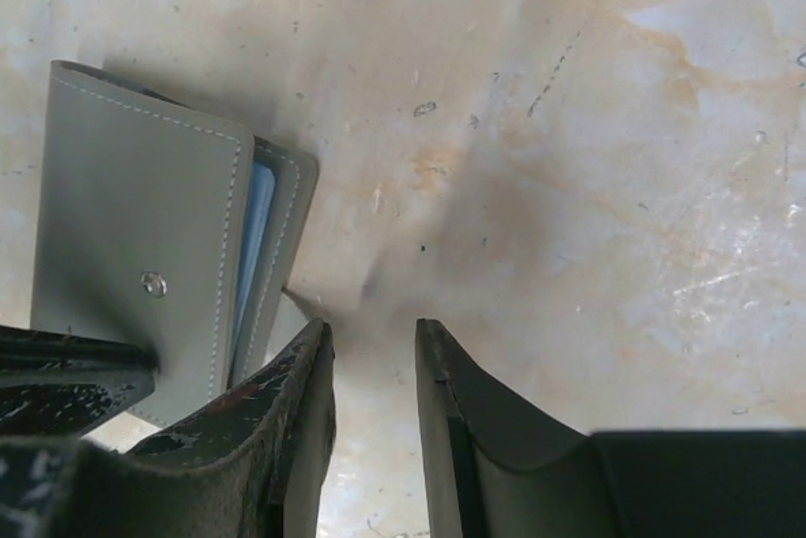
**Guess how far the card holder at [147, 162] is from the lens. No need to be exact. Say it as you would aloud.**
sixteen centimetres

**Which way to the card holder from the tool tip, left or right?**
left

